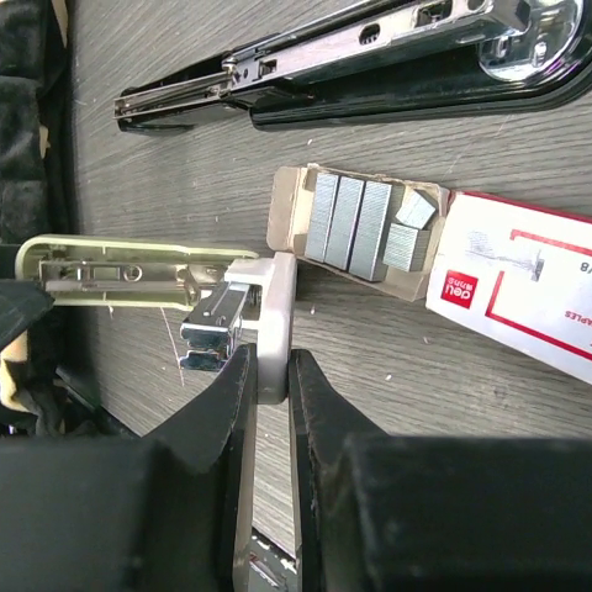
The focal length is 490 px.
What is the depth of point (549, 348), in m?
0.130
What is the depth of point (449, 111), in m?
0.157
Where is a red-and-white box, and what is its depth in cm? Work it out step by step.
Pixel: (579, 292)
Opposite edges: (545, 362), (585, 218)
Span in pixels = √((585 − 545)² + (362 − 218)²) = 149 px
Physical span ≈ 3.9 cm
Depth = focal length × physical span / span in pixels = 490 × 3.9 / 149 = 12.8 cm
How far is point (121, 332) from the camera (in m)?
0.416
